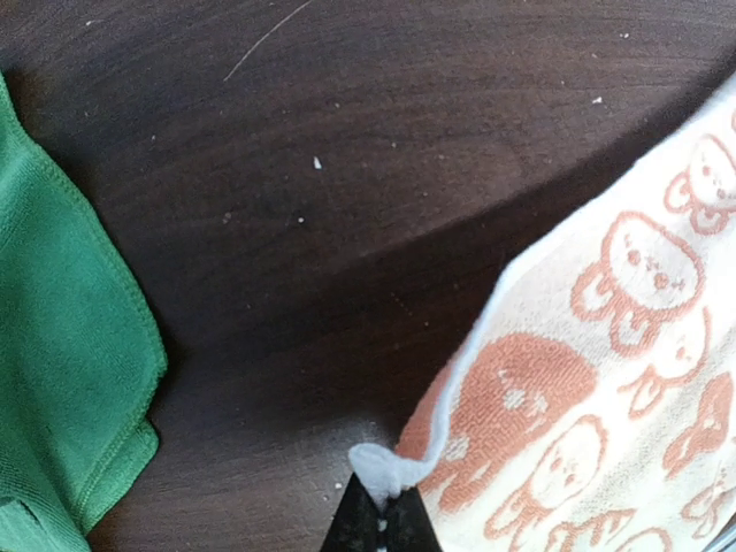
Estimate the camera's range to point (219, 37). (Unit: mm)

Around 130 millimeters.

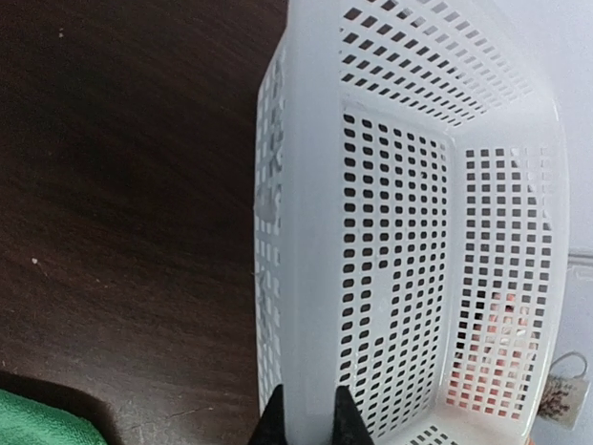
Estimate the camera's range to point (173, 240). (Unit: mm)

Around 149 millimeters.

